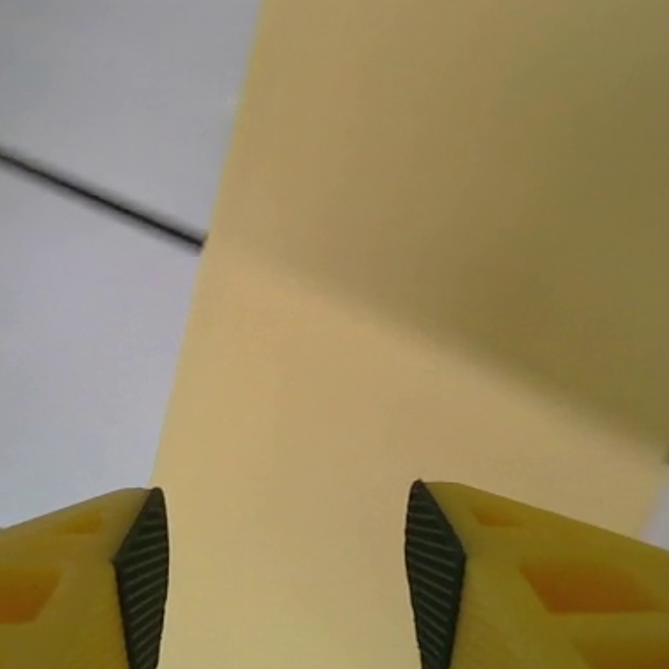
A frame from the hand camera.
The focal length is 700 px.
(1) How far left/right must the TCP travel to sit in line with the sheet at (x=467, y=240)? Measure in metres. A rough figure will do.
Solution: right: 0.03
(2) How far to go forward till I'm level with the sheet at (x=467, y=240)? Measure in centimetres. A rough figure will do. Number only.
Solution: 5
